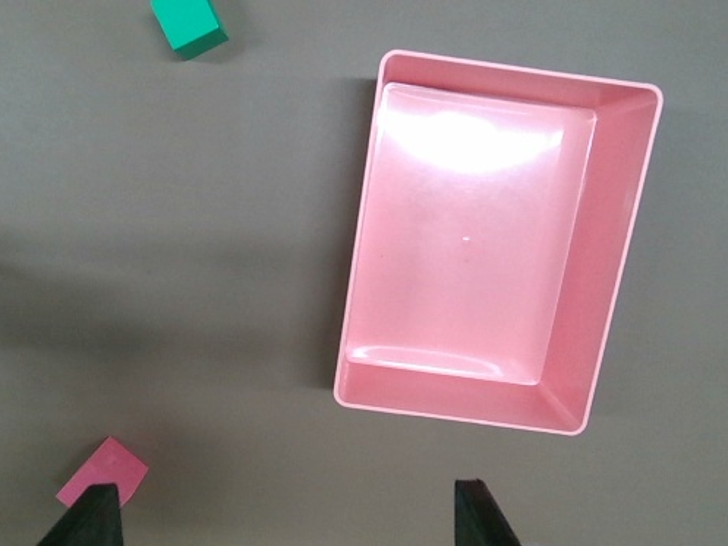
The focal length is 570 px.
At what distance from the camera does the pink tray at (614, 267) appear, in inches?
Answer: The distance from the camera to the pink tray at (614, 267) is 21.0 inches.
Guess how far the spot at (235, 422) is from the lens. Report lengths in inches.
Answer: From the lens, the spot at (235, 422) is about 25.3 inches away.
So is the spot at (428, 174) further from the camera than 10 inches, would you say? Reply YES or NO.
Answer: YES
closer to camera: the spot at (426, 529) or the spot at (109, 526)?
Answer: Weighing the spot at (426, 529) against the spot at (109, 526) for camera distance, the nearer is the spot at (109, 526).
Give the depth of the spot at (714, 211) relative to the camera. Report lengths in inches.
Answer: Seen from the camera, the spot at (714, 211) lies at a depth of 24.3 inches.
